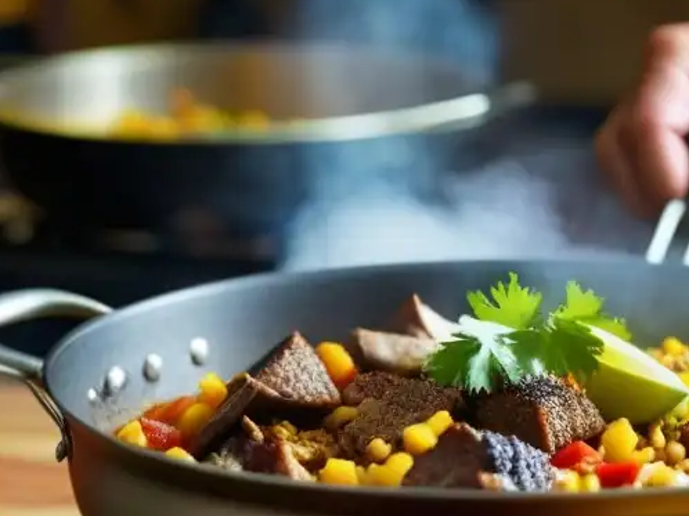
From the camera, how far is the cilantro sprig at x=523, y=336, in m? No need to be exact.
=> 1.07 metres.
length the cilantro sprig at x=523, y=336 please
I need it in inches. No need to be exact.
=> Roughly 3 inches at its longest.
